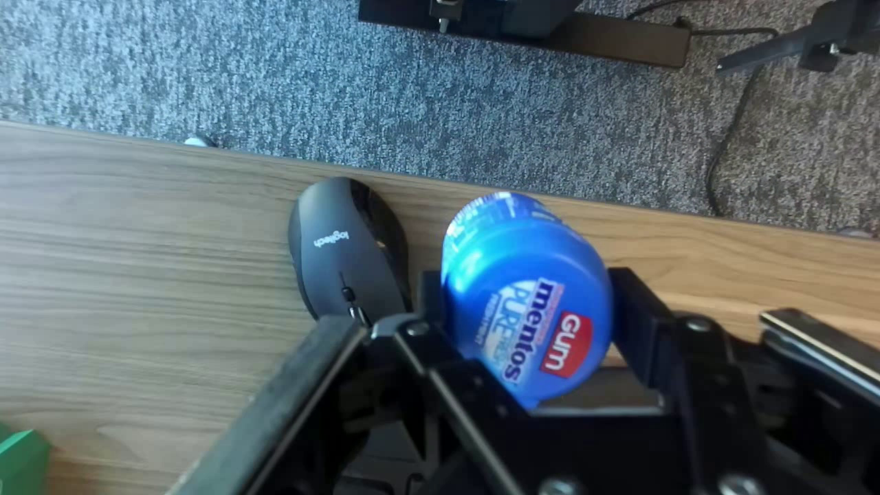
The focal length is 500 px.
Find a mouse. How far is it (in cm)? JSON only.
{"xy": [346, 238], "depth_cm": 28.3}
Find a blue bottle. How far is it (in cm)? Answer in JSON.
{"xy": [526, 284], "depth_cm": 14.4}
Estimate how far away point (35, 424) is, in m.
0.347
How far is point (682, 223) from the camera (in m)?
0.317
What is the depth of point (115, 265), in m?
0.323
